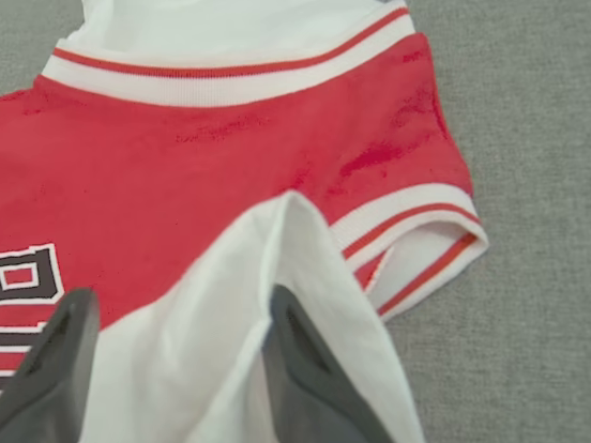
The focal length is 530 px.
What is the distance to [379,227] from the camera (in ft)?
0.551

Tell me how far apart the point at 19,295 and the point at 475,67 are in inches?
7.53

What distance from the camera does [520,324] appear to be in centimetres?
16.9

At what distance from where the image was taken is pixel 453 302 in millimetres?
173

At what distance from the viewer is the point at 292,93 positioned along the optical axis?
0.683 ft

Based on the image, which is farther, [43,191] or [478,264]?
[43,191]

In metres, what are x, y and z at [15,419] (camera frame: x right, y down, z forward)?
(-0.039, 0.029, 0.067)

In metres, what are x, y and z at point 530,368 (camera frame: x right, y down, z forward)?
(0.063, 0.041, 0.163)

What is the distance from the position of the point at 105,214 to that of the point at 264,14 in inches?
4.51

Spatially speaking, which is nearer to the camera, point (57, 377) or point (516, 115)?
point (57, 377)

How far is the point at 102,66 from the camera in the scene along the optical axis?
0.222m

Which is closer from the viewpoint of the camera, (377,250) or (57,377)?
(57,377)

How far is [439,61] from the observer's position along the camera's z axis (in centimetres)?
22.6

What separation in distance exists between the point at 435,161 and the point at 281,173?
4.8 centimetres

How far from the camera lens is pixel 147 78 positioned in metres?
0.217

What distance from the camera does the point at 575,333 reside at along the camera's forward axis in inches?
6.59

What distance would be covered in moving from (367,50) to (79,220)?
124 mm

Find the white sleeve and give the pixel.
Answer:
[212, 379]
